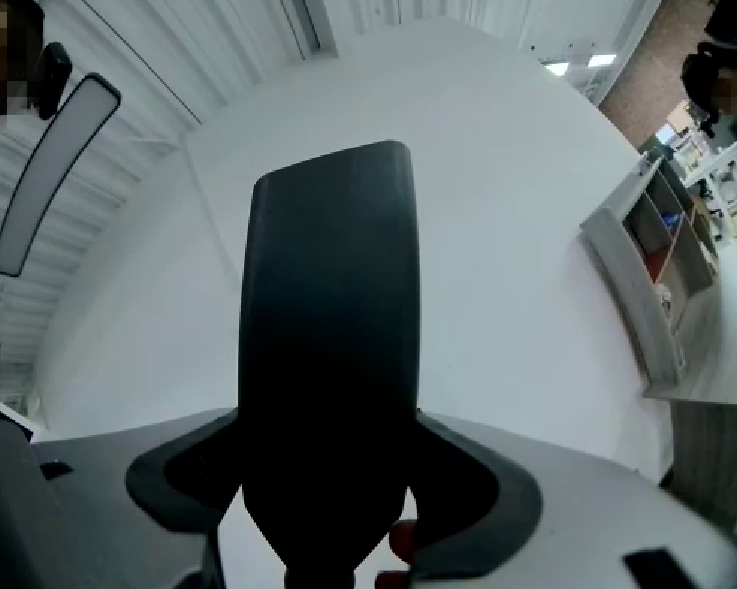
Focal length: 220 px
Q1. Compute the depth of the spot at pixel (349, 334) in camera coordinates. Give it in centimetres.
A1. Somewhere near 8.7 centimetres.

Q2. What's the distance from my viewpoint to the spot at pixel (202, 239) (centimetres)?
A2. 73.8 centimetres or so.

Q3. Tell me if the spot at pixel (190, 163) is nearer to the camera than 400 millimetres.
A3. No.

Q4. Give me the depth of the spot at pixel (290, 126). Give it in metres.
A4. About 0.807 metres from the camera.

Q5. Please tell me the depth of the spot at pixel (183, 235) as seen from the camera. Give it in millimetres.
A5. 753 millimetres from the camera.

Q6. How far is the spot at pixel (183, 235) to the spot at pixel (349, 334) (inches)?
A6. Roughly 41.8 inches.

